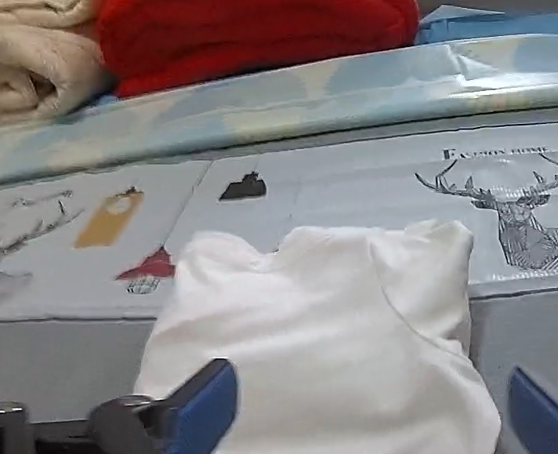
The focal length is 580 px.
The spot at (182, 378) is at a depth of 38.1 cm.
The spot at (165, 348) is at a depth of 40.4 cm.
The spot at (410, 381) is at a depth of 32.6 cm.
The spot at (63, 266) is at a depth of 62.3 cm.
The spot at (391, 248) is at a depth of 42.5 cm.
